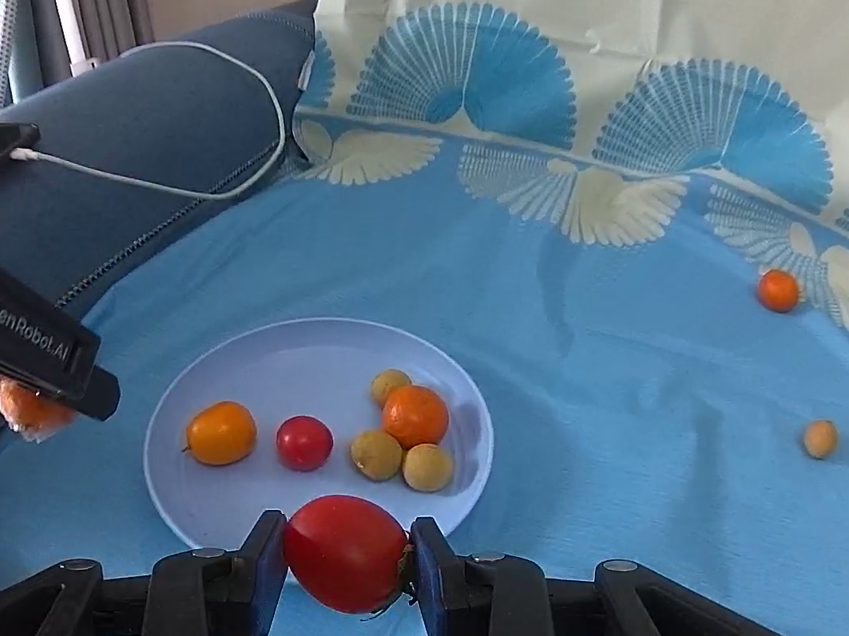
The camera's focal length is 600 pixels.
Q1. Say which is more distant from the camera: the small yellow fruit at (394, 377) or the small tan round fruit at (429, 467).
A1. Farther: the small yellow fruit

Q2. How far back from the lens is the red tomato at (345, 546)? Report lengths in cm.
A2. The camera is 12.2 cm from the red tomato at (345, 546).

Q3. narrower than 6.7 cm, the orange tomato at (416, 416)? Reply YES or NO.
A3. YES

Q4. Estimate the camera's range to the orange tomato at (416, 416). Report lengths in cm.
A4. Depth: 33.7 cm.

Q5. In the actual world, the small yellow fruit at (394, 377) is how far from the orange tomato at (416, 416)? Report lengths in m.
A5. Somewhere around 0.040 m.

